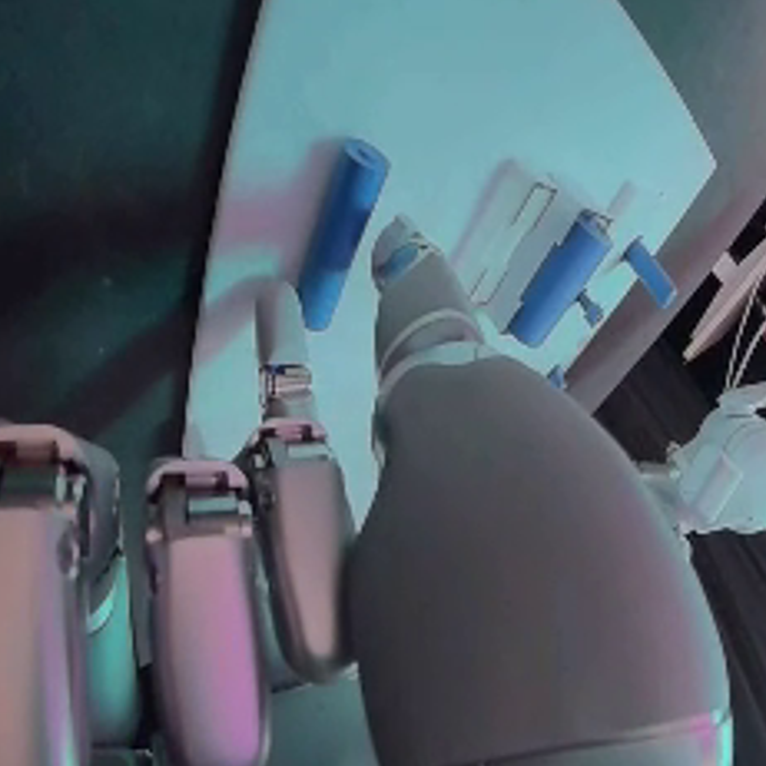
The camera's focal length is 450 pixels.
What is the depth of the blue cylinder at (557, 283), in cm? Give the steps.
Physical span ≈ 6.0 cm
Edge pixels: (520, 340), (597, 224)
Span in the image = √((597 - 520)² + (340 - 224)²) = 139 px
Distance = focal length · physical span / span in the image = 450 · 6.0 / 139 = 19.4 cm
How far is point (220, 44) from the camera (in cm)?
8.4
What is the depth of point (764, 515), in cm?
32.0
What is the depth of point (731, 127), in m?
0.273
